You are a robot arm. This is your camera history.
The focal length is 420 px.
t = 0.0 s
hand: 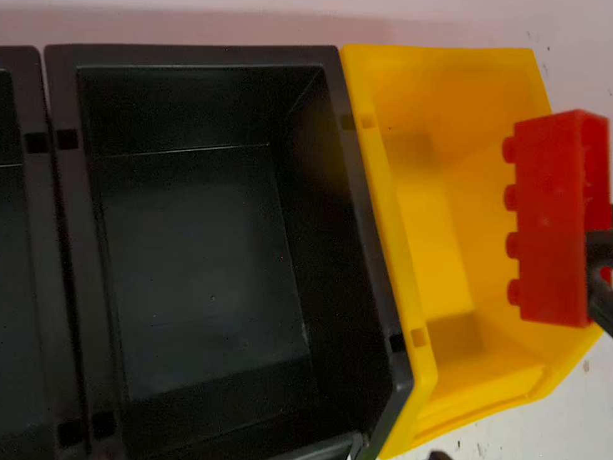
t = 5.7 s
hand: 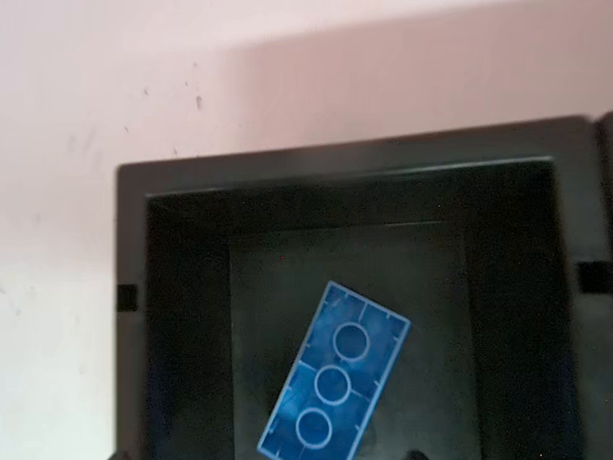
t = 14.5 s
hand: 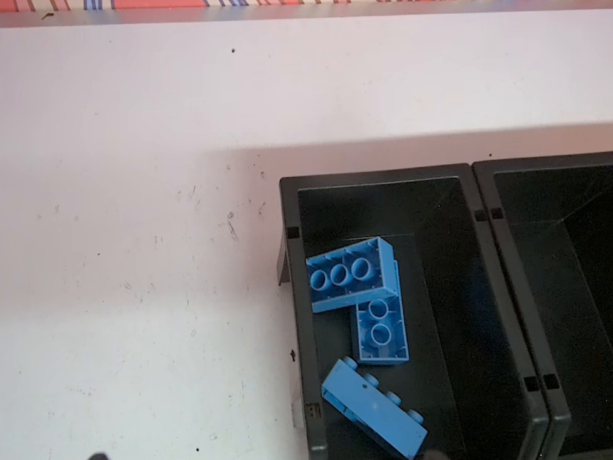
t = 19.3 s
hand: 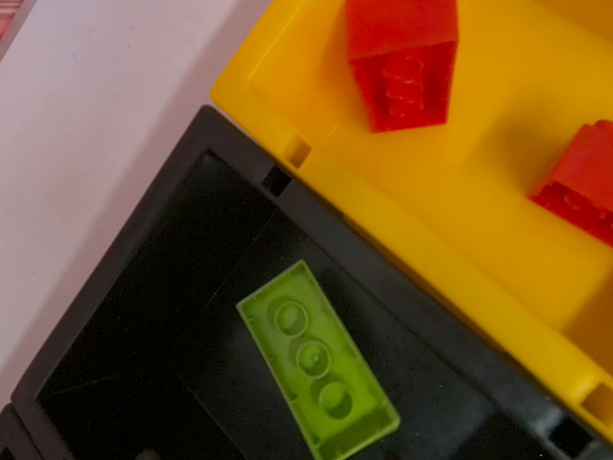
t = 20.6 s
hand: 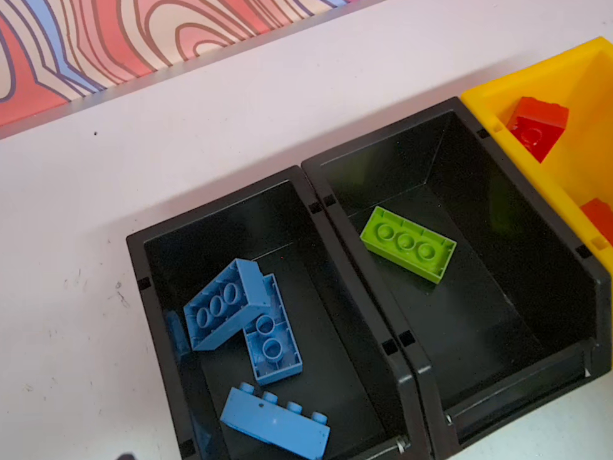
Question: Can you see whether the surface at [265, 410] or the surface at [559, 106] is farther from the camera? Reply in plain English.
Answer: Of the surface at [265, 410] and the surface at [559, 106], the more remote from the camera is the surface at [559, 106].

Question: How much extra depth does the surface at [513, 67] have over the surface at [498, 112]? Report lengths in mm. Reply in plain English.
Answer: Along the viewing axis, the surface at [513, 67] lies beyond the surface at [498, 112] by 111 mm.

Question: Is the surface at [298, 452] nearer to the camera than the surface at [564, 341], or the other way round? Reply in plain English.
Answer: For the surface at [564, 341] versus the surface at [298, 452], closer to the camera is the surface at [298, 452].

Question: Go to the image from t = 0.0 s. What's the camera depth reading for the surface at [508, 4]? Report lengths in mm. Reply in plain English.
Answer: The camera sees the surface at [508, 4] at a depth of 376 mm.

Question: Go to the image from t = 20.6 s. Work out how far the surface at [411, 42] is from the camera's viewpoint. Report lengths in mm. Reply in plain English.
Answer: Seen from the camera, the surface at [411, 42] lies at a depth of 451 mm.

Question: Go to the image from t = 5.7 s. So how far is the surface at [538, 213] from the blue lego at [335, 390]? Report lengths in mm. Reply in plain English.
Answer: Straight-line distance, the surface at [538, 213] to the blue lego at [335, 390]: 86 mm.

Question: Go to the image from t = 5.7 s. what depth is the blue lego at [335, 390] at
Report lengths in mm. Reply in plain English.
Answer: The z-distance from the camera to the blue lego at [335, 390] is 153 mm.

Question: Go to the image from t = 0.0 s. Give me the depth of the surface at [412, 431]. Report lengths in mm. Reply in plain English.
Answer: The distance from the camera to the surface at [412, 431] is 200 mm.

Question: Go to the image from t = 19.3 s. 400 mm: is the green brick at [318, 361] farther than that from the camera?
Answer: No.

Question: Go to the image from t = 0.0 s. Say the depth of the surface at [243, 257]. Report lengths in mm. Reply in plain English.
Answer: The surface at [243, 257] has a depth from the camera of 230 mm.

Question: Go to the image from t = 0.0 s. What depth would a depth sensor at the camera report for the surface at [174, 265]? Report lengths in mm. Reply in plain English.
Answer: The depth of the surface at [174, 265] is 215 mm.

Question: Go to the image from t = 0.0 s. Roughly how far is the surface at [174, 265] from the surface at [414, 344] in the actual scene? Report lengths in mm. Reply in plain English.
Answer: Going straight from the surface at [174, 265] to the surface at [414, 344] covers 123 mm.

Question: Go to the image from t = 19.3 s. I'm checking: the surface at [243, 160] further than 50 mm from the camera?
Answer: Yes.

